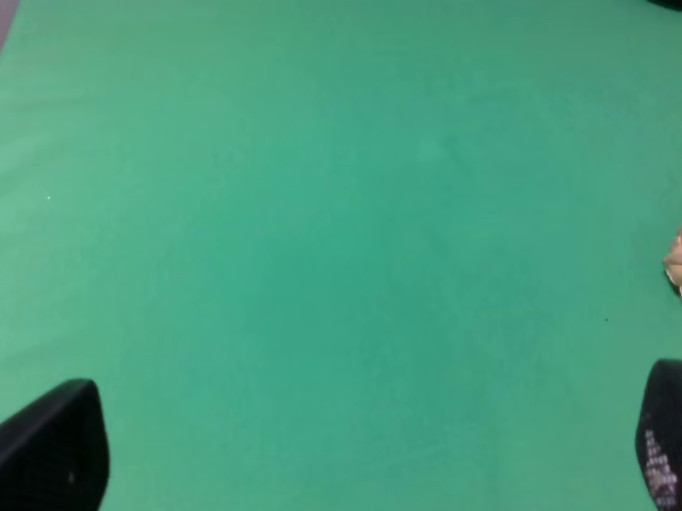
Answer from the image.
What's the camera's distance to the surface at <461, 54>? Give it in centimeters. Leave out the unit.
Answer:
50.8
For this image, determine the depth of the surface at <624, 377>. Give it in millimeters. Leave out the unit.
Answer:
362
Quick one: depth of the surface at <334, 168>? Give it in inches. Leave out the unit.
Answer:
17.7
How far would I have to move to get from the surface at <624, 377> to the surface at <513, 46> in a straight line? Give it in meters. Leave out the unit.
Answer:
0.276
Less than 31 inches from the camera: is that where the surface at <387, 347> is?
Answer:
Yes
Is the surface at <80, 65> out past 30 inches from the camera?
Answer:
No
